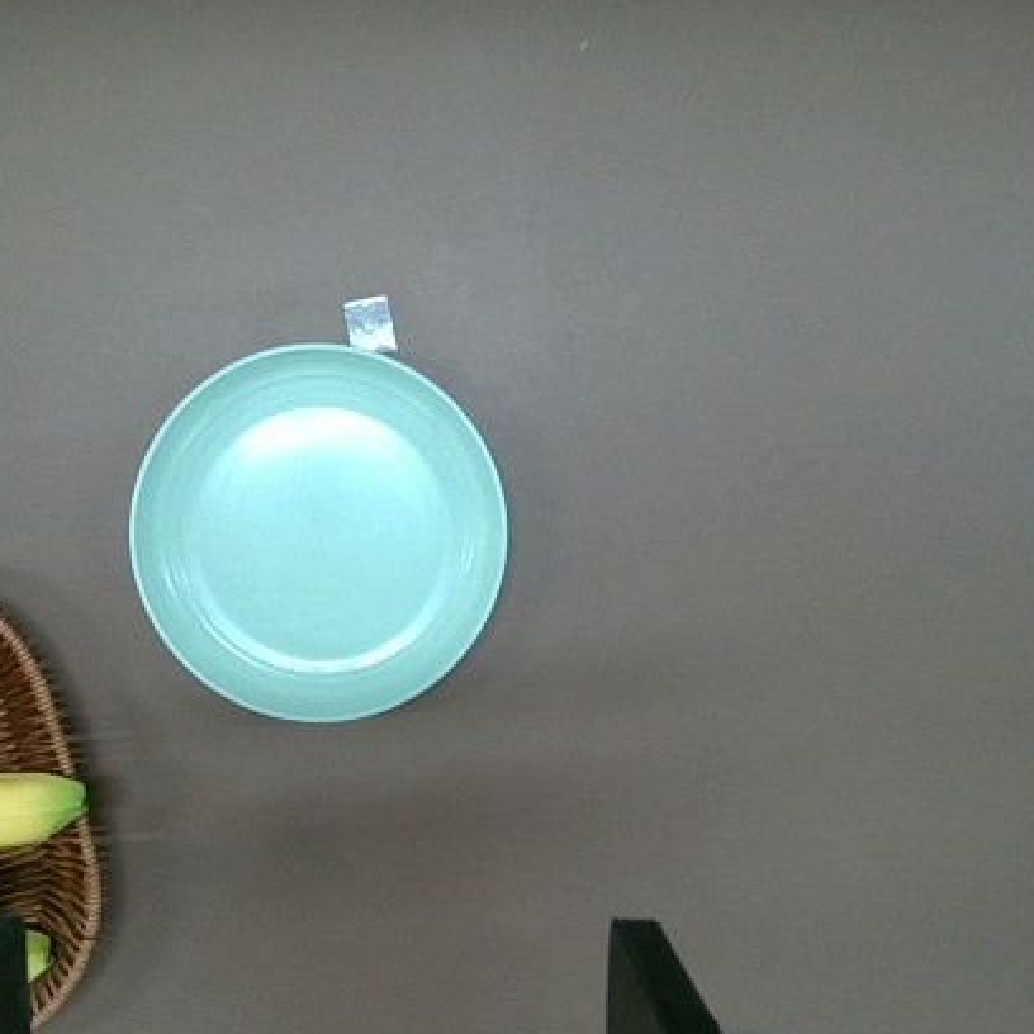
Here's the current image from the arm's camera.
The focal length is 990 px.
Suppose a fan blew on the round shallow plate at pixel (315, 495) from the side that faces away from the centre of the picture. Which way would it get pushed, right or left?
Right
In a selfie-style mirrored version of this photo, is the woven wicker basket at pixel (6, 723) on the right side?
Yes
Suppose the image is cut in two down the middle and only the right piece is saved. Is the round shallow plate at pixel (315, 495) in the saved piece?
No
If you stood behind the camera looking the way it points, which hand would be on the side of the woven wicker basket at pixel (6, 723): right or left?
Left
